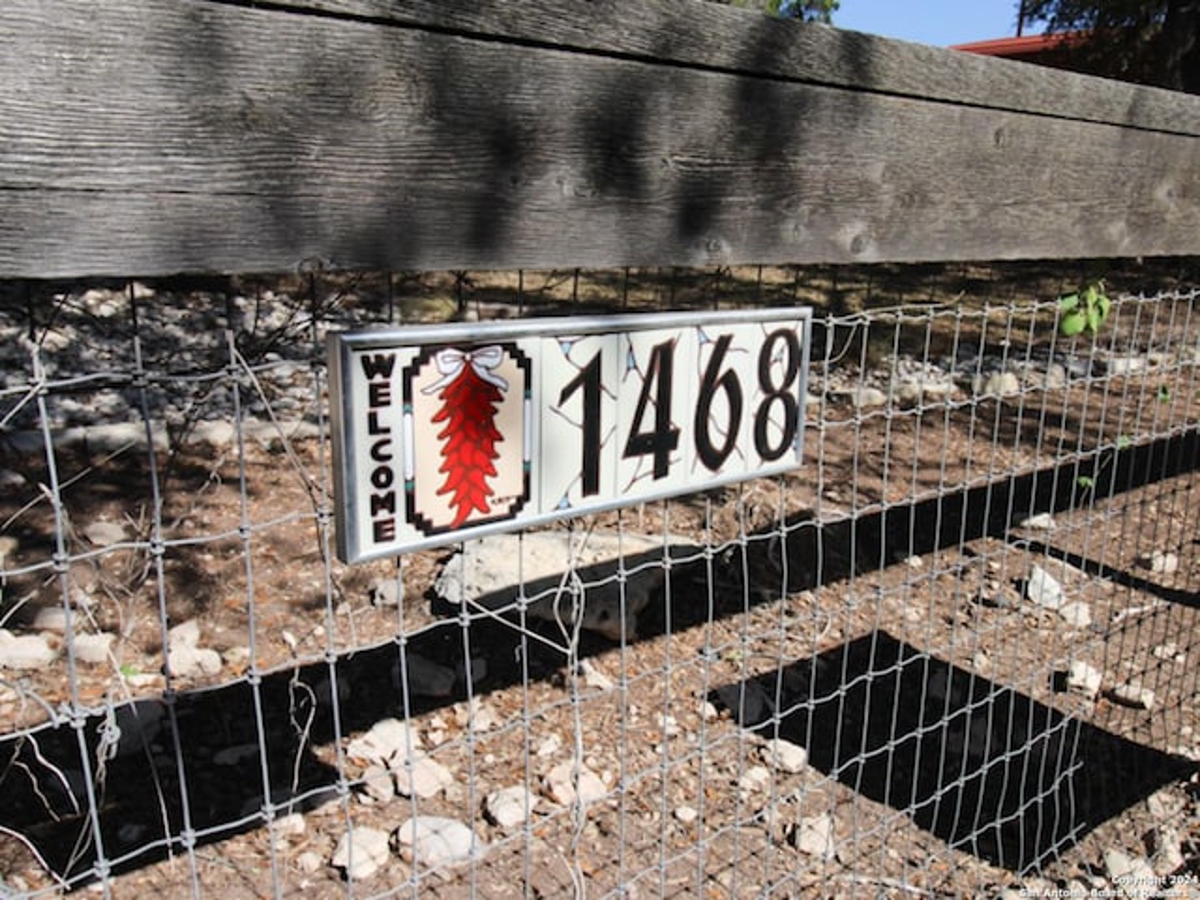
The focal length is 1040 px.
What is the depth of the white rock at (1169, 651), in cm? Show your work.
Endpoints: (1152, 650), (1186, 653)
Actual size ≈ 12.7 cm
Size in pixels = √((1186 - 1152)² + (653 - 650)²) = 34 px
Distance = focal length × actual size / size in pixels = 1040 × 12.7 / 34 = 388.5 cm
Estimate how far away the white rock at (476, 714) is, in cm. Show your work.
Endpoints: (454, 716), (499, 716)
Actual size ≈ 13.4 cm
Size in pixels = 499 - 454 = 45 px
Distance = focal length × actual size / size in pixels = 1040 × 13.4 / 45 = 309.7 cm
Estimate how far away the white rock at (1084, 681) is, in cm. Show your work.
Endpoints: (1067, 671), (1101, 685)
Actual size ≈ 12.8 cm
Size in pixels = √((1101 - 1067)² + (685 - 671)²) = 37 px
Distance = focal length × actual size / size in pixels = 1040 × 12.8 / 37 = 359.8 cm
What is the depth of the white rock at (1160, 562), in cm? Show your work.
Endpoints: (1137, 560), (1178, 565)
Actual size ≈ 17.8 cm
Size in pixels = √((1178 - 1137)² + (565 - 560)²) = 41 px
Distance = focal length × actual size / size in pixels = 1040 × 17.8 / 41 = 451.5 cm
